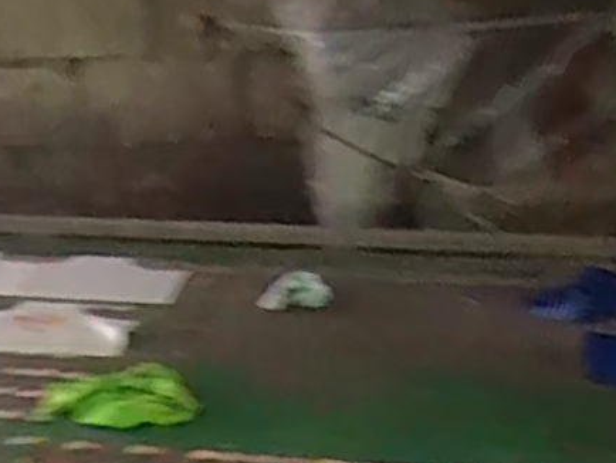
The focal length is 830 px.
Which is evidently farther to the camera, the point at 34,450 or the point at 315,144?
the point at 315,144

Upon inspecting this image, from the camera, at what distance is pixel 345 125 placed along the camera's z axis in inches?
76.29

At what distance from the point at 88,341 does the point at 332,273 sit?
0.403 m

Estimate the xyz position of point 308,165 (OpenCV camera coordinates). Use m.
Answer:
(0.002, -0.166, 2.099)

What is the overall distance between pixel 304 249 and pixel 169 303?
0.302m

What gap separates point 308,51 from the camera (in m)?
2.003

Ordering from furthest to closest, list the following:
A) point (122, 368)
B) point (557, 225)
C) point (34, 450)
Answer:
point (557, 225)
point (122, 368)
point (34, 450)

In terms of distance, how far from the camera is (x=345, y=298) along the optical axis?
1.340 metres

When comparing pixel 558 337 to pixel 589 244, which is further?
pixel 589 244

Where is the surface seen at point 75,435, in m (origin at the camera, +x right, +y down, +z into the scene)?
(-0.292, 0.257, 1.034)

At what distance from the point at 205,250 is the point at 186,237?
6.1 cm

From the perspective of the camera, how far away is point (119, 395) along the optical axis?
1.078 metres

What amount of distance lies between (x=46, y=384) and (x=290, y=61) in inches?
45.20

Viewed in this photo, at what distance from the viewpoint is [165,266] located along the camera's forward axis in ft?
5.224

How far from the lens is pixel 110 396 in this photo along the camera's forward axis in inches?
42.60

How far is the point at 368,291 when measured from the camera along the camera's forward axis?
131.1cm

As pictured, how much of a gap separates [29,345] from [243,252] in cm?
48.5

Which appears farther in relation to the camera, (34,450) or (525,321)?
(525,321)

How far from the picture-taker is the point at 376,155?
1.930m

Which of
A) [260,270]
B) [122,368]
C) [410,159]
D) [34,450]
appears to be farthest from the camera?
[410,159]

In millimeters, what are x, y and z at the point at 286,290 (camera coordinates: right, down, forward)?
(-37, 98, 1380)

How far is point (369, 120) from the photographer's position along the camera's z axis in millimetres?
1846

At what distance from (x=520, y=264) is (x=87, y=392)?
850mm
